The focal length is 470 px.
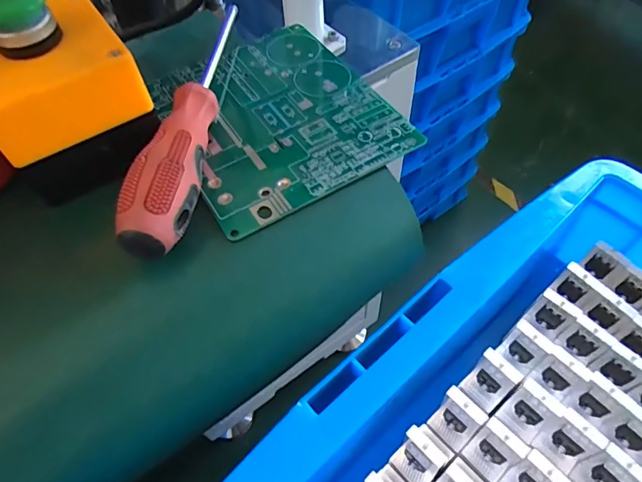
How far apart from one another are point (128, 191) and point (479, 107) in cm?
98.2

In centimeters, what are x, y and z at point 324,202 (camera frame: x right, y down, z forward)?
(0.2, -2.0, 24.4)

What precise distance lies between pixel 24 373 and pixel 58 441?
1.34 inches

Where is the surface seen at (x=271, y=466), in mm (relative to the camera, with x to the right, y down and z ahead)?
(-24, 110, 231)

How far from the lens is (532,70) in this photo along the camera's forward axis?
178.2cm

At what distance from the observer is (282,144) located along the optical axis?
266mm

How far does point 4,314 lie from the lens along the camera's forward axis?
0.228 m

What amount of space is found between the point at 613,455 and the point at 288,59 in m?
0.304

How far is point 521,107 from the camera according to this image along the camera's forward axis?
5.985 feet

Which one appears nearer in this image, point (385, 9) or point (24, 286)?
point (24, 286)

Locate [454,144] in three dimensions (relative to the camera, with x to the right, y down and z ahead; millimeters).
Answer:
(305, -221, 1084)

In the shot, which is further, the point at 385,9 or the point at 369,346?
the point at 385,9

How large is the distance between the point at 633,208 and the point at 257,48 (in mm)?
278

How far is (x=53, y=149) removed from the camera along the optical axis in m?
0.223

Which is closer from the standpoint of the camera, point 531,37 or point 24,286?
point 24,286

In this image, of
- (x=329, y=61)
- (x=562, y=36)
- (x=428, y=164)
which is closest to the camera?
(x=329, y=61)

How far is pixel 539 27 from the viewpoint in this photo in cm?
169.6

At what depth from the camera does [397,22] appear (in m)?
0.700

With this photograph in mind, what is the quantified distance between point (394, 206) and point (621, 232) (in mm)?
195

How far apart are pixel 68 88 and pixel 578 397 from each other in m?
0.336

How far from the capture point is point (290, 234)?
0.235 m

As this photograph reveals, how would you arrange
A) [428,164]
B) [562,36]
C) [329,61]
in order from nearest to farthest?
[329,61], [428,164], [562,36]

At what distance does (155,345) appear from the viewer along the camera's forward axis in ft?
0.734
